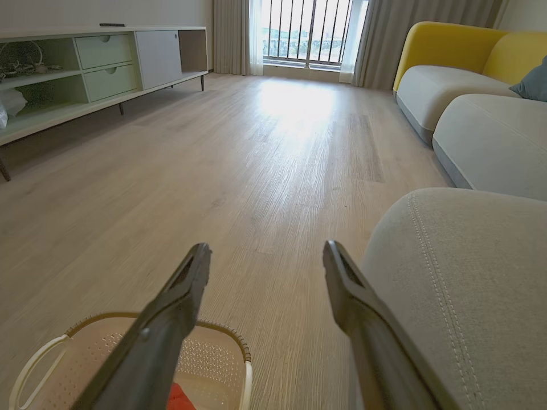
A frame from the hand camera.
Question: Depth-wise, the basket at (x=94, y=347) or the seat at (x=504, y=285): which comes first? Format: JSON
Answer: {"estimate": "seat"}

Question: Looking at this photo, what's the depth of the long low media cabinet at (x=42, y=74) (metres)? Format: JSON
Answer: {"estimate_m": 1.141}

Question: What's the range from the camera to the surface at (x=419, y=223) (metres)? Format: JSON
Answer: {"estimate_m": 0.420}

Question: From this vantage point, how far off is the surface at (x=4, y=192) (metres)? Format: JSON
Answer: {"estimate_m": 0.991}

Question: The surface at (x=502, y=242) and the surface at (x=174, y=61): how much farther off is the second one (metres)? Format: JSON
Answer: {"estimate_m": 1.556}

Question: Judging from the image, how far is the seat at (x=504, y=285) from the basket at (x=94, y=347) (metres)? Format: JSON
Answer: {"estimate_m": 0.563}

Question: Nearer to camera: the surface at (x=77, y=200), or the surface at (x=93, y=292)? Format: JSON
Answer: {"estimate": "surface at (x=93, y=292)"}

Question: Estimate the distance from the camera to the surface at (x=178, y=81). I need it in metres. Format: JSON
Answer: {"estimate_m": 1.988}

